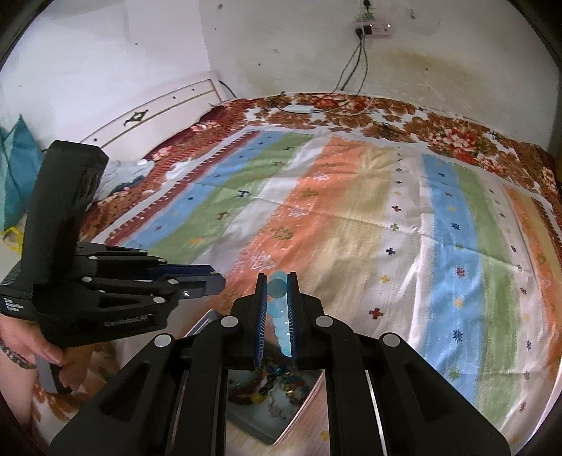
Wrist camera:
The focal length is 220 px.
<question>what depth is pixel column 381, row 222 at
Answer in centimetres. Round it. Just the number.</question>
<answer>37</answer>
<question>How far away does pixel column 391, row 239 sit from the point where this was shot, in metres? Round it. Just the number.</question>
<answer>0.34</answer>
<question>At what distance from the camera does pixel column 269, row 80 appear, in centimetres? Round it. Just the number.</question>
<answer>101</answer>
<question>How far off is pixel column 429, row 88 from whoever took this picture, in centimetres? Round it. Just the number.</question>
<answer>65</answer>
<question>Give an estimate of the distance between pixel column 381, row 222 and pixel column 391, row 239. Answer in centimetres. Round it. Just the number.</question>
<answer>4</answer>
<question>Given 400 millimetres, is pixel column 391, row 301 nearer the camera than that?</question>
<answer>yes</answer>
